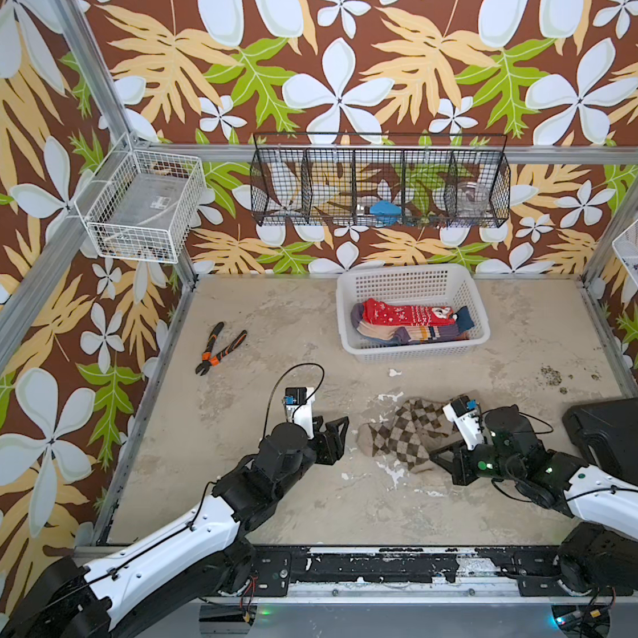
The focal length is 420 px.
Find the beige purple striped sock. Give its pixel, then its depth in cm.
(459, 329), 104.9 cm
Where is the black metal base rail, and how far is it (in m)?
(535, 571), 0.754 m
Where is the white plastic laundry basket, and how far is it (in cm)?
(414, 308), 109.9 cm
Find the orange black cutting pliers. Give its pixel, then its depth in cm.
(208, 360), 103.4 cm
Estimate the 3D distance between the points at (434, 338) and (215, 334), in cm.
56.3
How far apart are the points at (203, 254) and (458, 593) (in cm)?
103.9
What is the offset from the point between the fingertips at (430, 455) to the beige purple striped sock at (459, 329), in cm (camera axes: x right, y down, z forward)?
10.6, -24.2, 22.6
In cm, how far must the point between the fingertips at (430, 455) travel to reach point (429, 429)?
9.8
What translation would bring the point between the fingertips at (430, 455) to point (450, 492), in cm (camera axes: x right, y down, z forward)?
4.6, 8.4, 2.9
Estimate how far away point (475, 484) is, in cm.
86.1
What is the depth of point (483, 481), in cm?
86.9
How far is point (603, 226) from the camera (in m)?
1.13
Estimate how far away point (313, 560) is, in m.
0.77
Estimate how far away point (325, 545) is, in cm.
78.8
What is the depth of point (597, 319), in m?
1.18
